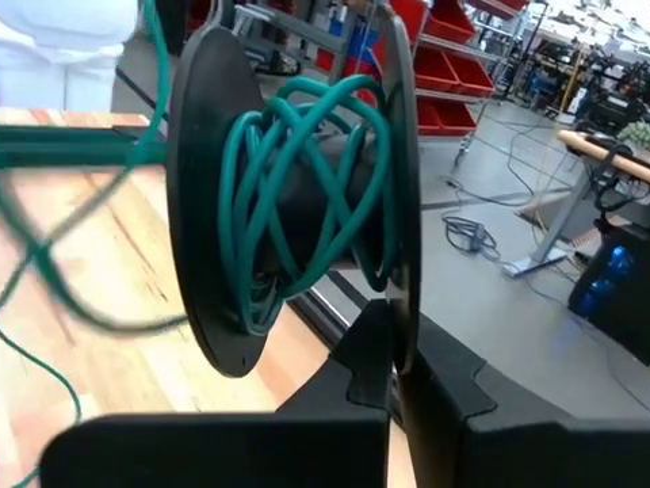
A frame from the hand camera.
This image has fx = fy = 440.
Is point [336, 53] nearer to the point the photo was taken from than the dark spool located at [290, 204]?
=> No
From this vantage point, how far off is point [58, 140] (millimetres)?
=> 561 mm from the camera.
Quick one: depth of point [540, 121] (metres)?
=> Somewhere near 5.375 m.
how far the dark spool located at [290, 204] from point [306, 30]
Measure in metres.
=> About 3.649 m apart.
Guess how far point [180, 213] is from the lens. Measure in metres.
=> 0.088 m or so.
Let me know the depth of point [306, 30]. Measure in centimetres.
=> Roughly 336.7 cm from the viewpoint.
